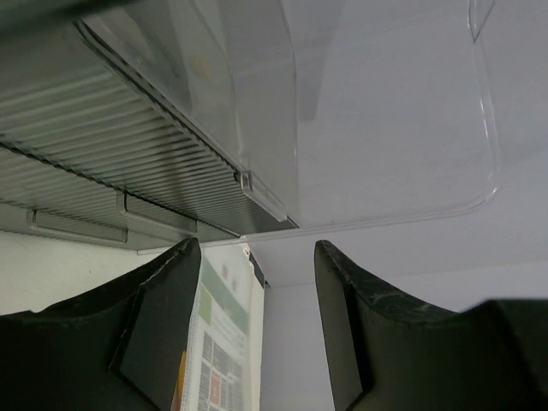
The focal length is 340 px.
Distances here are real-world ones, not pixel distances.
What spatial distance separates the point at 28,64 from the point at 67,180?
6.8 centimetres

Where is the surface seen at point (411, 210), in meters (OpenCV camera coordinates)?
(0.110, 0.001, 0.257)

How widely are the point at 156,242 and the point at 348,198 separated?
0.162 meters

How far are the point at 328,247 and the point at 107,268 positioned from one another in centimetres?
22.0

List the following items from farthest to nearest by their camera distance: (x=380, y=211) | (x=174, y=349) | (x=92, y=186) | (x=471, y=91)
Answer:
(x=471, y=91) → (x=380, y=211) → (x=92, y=186) → (x=174, y=349)

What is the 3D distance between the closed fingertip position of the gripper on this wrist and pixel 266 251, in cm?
55.9

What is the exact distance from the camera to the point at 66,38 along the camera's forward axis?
0.064 meters

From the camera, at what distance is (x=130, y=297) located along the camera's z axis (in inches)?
3.24

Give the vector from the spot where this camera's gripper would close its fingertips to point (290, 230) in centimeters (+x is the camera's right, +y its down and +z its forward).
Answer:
(2.4, 0.1, 12.3)

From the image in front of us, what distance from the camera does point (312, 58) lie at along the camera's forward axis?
0.328m

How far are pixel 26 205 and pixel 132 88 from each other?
0.108 metres

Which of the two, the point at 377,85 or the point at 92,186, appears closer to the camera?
the point at 92,186

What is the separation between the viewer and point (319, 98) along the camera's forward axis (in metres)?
0.320

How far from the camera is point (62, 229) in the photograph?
0.583 ft

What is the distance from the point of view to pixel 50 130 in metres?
0.094

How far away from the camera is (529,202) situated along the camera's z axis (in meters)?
0.554

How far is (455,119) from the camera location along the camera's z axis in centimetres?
28.6

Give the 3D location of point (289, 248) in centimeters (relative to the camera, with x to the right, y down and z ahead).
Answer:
(4.6, 8.2, 69.4)

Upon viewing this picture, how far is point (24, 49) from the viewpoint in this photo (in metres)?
0.065

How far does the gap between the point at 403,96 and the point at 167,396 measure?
304 mm

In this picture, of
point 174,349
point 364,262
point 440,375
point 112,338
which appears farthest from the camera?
point 364,262

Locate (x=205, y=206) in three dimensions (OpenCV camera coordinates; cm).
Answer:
(-3.4, -0.1, 18.5)

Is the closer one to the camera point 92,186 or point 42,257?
point 92,186

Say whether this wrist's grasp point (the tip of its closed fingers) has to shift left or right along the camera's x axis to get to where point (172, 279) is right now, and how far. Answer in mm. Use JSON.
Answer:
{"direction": "left", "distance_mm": 26}

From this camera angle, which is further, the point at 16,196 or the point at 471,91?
the point at 471,91

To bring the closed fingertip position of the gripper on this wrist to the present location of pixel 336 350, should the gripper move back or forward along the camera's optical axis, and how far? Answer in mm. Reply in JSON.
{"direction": "back", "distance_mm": 48}

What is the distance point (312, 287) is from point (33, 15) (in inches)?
30.63
